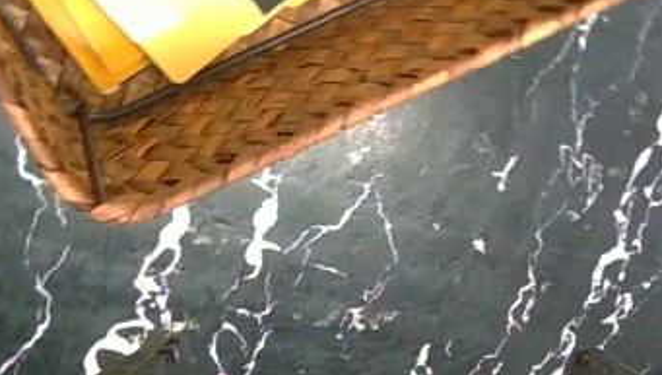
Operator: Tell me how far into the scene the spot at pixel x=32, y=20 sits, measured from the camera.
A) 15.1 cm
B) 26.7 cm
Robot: B)
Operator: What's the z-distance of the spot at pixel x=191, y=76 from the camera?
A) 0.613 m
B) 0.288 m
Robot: B)
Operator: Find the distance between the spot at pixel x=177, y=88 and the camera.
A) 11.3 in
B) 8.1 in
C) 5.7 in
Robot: A)
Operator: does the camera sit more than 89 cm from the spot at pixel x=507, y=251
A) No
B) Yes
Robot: A)
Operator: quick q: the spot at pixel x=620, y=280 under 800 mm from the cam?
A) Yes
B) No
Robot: A)
